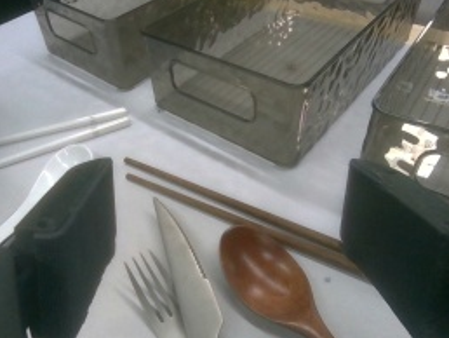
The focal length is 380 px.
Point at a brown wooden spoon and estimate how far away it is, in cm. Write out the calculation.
Pixel: (270, 283)
Endpoints: (269, 319), (307, 281)
Apparent span = sqrt((307 - 269)^2 + (319 - 281)^2) = 54 px
Physical span ≈ 3.1 cm
Depth = focal length * physical span / apparent span = 380 * 3.1 / 54 = 21.8 cm
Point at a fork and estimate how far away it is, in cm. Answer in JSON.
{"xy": [152, 295], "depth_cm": 22.7}
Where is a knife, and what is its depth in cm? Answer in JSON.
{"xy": [188, 283], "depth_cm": 21.7}
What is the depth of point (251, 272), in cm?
21.3
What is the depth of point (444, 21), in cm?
35.8
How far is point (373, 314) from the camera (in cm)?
20.9
